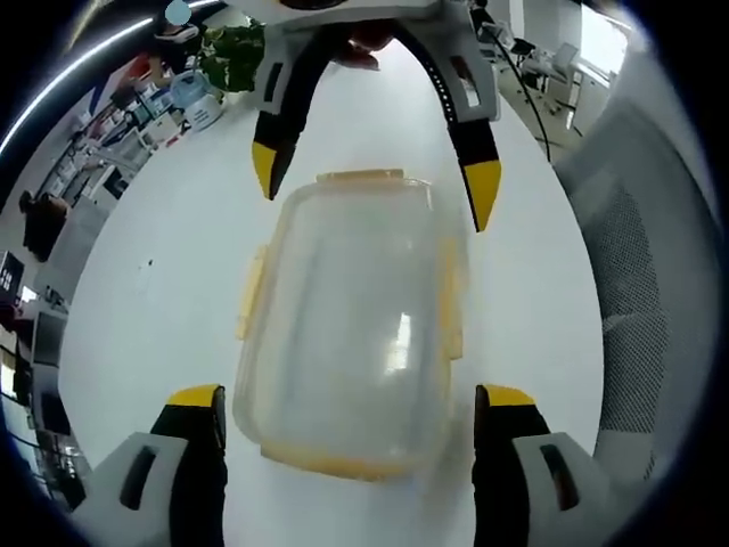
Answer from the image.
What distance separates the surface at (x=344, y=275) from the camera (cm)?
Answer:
20.9 cm
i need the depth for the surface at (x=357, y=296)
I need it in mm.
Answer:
198 mm
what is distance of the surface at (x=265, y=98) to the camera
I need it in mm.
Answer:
108 mm
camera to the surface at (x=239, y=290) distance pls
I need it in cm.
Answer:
22.1 cm
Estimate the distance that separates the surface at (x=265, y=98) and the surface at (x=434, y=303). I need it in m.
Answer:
0.189 m
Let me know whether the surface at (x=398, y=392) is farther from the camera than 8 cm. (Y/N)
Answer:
Y
